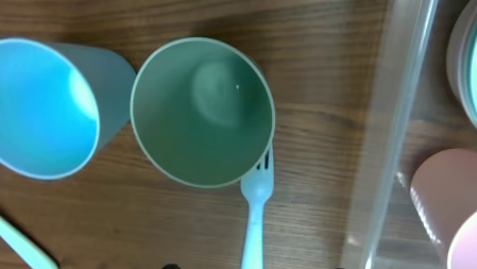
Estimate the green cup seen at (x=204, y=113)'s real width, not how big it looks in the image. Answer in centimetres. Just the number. 7.7
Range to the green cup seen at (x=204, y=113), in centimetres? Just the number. 25.6
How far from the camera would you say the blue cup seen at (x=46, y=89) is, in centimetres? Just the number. 23.5
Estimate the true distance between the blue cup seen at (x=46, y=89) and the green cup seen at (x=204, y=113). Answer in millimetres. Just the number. 109
